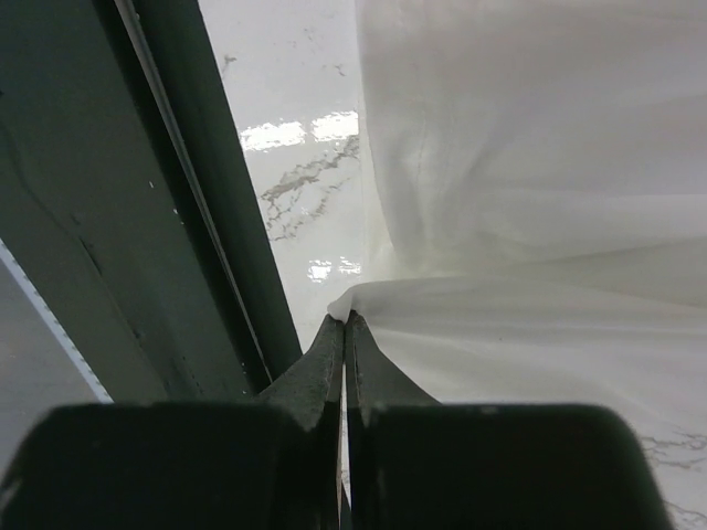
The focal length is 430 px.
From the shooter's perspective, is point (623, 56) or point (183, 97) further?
point (183, 97)

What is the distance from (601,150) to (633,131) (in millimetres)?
11

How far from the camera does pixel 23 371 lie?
0.306 meters

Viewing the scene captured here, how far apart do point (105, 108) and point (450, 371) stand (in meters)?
0.192

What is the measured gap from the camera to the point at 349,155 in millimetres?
166

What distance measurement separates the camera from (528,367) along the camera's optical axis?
0.200 meters

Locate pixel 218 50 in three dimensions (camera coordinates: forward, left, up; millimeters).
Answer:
(155, 48, 78)

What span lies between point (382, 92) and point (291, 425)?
0.444 ft

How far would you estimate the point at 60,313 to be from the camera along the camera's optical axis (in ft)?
0.832

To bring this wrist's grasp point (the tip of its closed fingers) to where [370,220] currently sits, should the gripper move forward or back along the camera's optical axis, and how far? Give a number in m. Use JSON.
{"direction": "forward", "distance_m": 0.031}

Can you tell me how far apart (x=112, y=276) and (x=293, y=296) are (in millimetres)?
100

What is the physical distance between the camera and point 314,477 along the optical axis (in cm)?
5.5

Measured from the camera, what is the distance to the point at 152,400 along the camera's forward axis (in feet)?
0.939

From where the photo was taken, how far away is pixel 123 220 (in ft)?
0.675

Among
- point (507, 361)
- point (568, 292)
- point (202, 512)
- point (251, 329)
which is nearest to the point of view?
point (202, 512)

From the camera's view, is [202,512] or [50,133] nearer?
[202,512]

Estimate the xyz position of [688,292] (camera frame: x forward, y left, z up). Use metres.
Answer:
(0.167, -0.132, -0.010)

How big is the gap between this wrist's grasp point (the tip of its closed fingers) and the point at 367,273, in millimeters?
50

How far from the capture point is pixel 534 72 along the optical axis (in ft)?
0.455

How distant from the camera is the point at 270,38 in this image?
149 millimetres

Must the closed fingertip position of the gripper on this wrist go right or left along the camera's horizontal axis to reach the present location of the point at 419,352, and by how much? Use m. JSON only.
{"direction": "right", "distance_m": 0.034}

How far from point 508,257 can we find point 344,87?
3.64 inches

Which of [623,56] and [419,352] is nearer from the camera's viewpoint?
[623,56]

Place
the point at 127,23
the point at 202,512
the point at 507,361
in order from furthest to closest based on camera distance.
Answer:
the point at 507,361, the point at 127,23, the point at 202,512

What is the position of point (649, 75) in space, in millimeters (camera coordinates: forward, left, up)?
(132, -92, 59)

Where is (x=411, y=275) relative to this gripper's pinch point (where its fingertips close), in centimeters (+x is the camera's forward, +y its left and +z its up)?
(3.9, -2.8, 1.7)

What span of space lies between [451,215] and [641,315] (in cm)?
9.1
